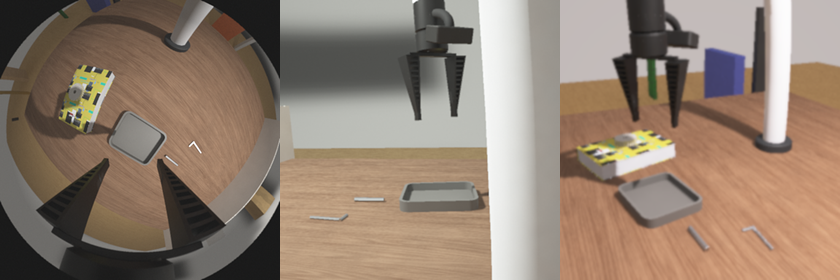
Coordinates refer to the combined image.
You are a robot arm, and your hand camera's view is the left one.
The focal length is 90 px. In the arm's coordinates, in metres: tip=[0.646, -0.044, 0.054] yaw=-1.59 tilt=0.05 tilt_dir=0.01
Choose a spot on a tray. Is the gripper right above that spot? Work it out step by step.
Tray: pixel (137, 138)
Spot straight below the gripper: (137, 138)
Gap right in the picture: about 0.001 m
Gap up in the picture: about -0.001 m
Picture right, in the arm's axes = (cos(yaw), sin(yaw)) = (cos(-1.59), sin(-1.59)) = (-0.019, -1.000)
Picture up, in the arm's axes = (-sin(yaw), cos(yaw)) = (1.000, -0.019)
Move = gap right * picture right + gap up * picture up = 0.001 * (-0.019, -1.000) + (-0.001) * (1.000, -0.019) = (-0.001, -0.001) m
New position = tip + move = (0.646, -0.044) + (-0.001, -0.001) = (0.645, -0.045) m
Distance to move = sqrt((-0.001)^2 + (-0.001)^2) = 0.001 m
Lined up (within 0.02 m)? 0.001 < 0.02, so yes
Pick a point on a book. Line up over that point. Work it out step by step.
Book: pixel (90, 99)
Spot straight below the gripper: (137, 138)
Gap right in the picture: about -0.119 m
Gap up in the picture: about 0.111 m
Picture right, in the arm's axes = (cos(yaw), sin(yaw)) = (cos(-1.59), sin(-1.59)) = (-0.019, -1.000)
Picture up, in the arm's axes = (-sin(yaw), cos(yaw)) = (1.000, -0.019)
Move = gap right * picture right + gap up * picture up = -0.119 * (-0.019, -1.000) + 0.111 * (1.000, -0.019) = (0.113, 0.117) m
New position = tip + move = (0.646, -0.044) + (0.113, 0.117) = (0.759, 0.073) m
Distance to move = sqrt(0.113^2 + 0.117^2) = 0.163 m
Lined up before the move (within 0.02 m)? 0.163 >= 0.02, so no
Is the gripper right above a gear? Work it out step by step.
Gear: pixel (78, 92)
Spot straight below the gripper: (137, 138)
Gap right in the picture: about -0.152 m
Gap up in the picture: about 0.134 m
Picture right, in the arm's axes = (cos(yaw), sin(yaw)) = (cos(-1.59), sin(-1.59)) = (-0.019, -1.000)
Picture up, in the arm's axes = (-sin(yaw), cos(yaw)) = (1.000, -0.019)
Move = gap right * picture right + gap up * picture up = -0.152 * (-0.019, -1.000) + 0.134 * (1.000, -0.019) = (0.137, 0.149) m
New position = tip + move = (0.646, -0.044) + (0.137, 0.149) = (0.783, 0.105) m
Distance to move = sqrt(0.137^2 + 0.149^2) = 0.202 m
Lined up (within 0.02 m)? 0.202 >= 0.02, so no
